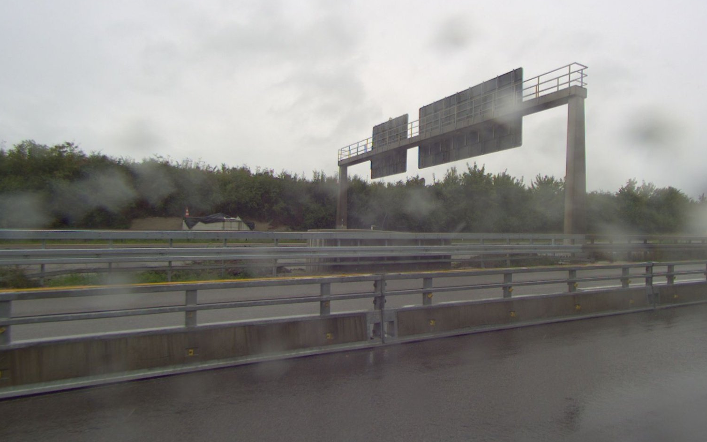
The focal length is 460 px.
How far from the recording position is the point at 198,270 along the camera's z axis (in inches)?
476

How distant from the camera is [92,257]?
34.9ft

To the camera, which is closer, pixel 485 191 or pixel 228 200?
pixel 228 200

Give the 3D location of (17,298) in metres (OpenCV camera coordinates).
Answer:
(-7.02, 1.56, 9.75)

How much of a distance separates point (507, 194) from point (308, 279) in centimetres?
4757

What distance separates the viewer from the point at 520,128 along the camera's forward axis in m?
25.4

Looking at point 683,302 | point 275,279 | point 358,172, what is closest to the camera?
point 683,302

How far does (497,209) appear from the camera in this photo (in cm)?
5272

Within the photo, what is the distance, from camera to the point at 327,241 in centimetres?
1346

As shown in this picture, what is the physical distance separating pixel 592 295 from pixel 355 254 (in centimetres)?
752

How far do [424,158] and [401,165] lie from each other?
8.76 feet

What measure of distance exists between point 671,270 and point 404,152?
2761 centimetres

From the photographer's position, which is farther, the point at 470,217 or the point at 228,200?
the point at 470,217

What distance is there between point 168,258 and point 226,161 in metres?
35.2

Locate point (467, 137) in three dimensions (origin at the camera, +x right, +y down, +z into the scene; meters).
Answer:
(7.07, -5.00, 28.49)

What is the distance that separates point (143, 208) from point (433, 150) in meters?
22.4

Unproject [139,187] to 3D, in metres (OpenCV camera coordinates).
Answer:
(-16.75, -2.55, 36.49)

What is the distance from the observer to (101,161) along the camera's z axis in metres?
35.8

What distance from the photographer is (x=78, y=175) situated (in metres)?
33.9

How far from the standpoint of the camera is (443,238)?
16.1 m

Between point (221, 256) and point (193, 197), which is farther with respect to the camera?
point (193, 197)

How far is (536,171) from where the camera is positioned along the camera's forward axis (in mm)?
57558

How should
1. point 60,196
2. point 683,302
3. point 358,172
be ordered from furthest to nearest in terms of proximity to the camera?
point 358,172 > point 60,196 > point 683,302
